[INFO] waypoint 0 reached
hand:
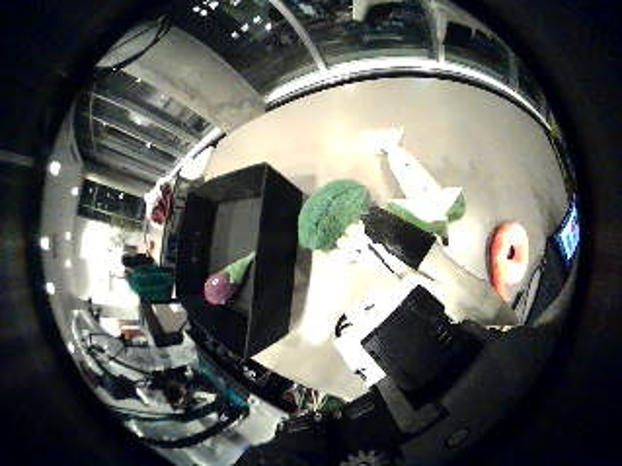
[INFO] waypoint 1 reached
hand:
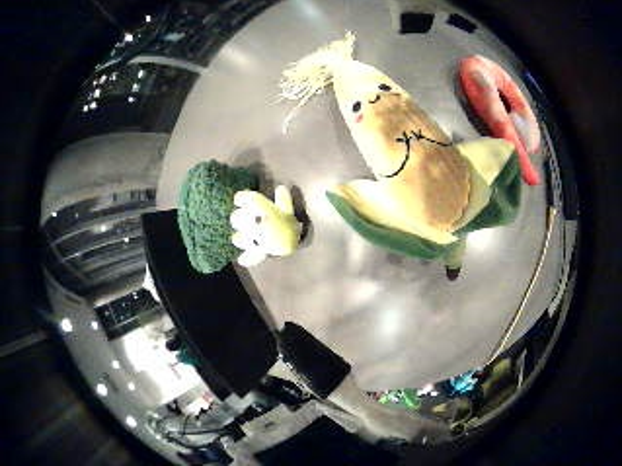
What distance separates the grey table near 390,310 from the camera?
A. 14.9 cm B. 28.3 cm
A

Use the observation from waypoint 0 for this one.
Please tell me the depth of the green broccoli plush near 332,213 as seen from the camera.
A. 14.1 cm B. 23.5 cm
B

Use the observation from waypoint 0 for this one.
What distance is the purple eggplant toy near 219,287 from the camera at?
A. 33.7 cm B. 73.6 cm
A

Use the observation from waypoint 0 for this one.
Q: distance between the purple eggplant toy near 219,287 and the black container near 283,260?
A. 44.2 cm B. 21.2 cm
B

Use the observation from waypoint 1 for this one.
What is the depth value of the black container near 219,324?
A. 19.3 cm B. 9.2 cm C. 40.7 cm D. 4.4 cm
A

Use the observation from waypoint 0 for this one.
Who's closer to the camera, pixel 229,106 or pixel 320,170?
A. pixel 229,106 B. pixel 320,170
B

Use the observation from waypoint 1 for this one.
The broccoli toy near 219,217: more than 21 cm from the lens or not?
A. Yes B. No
B

